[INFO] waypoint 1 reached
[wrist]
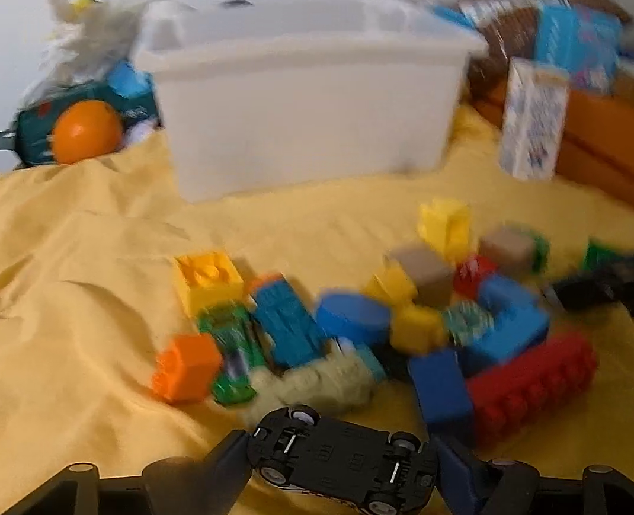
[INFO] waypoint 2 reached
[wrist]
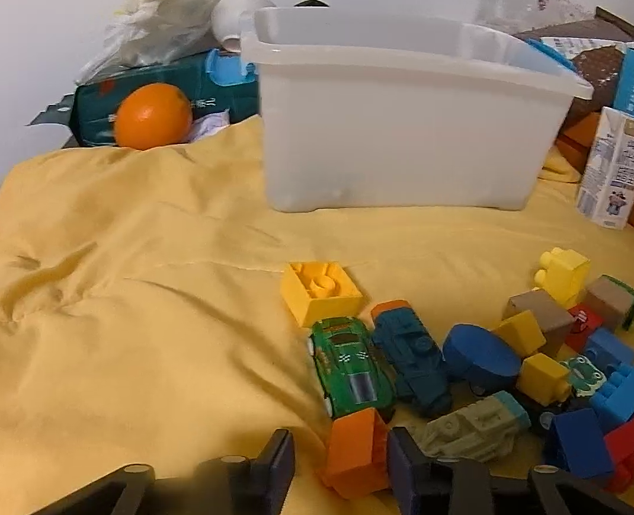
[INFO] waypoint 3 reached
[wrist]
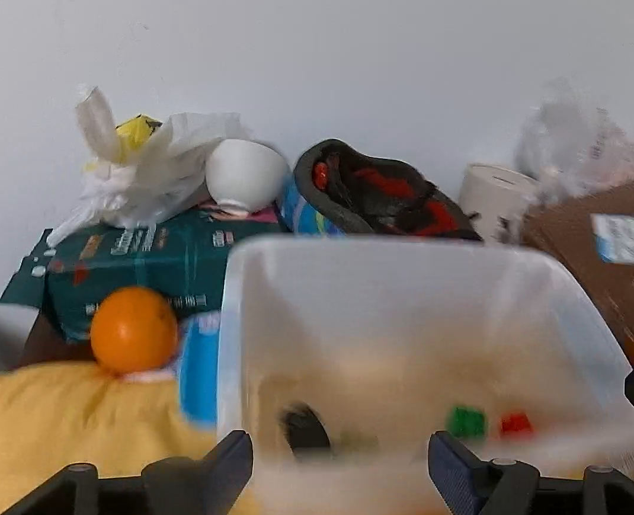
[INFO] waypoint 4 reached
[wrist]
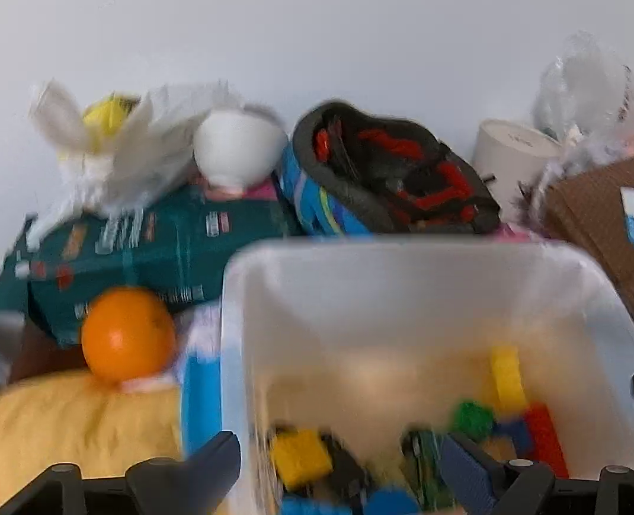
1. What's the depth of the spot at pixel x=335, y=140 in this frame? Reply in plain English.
Maybe 449 millimetres.
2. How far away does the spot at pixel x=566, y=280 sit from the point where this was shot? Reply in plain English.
About 303 millimetres from the camera.
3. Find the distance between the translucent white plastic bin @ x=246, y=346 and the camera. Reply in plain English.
Somewhere near 230 millimetres.
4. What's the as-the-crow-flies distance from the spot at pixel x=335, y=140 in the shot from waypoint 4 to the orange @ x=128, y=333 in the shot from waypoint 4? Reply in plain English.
They're about 274 millimetres apart.
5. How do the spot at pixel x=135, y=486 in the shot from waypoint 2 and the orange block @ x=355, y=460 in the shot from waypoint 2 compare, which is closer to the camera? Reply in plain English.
The spot at pixel x=135, y=486 in the shot from waypoint 2 sits closer.
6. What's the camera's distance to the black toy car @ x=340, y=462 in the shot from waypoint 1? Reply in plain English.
The depth is 129 millimetres.
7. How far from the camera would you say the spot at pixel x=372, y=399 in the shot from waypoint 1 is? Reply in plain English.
I'd say 184 millimetres.
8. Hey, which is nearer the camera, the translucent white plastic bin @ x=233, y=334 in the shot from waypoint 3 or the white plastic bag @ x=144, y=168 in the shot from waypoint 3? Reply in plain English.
the translucent white plastic bin
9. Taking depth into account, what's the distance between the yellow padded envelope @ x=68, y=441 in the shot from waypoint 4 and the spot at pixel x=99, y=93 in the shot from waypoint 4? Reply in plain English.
Estimated: 375 millimetres.
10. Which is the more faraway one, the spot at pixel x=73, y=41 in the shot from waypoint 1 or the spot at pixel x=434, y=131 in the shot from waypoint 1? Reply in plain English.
Probably the spot at pixel x=73, y=41 in the shot from waypoint 1.
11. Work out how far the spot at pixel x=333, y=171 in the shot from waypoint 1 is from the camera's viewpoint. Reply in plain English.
Roughly 376 millimetres.
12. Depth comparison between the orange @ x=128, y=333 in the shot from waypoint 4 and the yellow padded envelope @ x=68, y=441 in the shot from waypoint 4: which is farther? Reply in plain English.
My answer is the orange.
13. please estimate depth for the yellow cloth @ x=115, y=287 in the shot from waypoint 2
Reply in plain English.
Close to 243 millimetres.
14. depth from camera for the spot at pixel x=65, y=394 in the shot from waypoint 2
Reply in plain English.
It's about 176 millimetres away.
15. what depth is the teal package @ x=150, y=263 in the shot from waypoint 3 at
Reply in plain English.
Roughly 415 millimetres from the viewpoint.
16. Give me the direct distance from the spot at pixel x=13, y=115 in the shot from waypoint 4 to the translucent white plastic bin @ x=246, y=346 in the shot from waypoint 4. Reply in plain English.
It comes to 447 millimetres.
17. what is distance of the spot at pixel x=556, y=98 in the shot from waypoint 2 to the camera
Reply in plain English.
Roughly 298 millimetres.
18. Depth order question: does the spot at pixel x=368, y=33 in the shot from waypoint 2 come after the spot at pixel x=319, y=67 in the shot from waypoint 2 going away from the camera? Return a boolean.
True
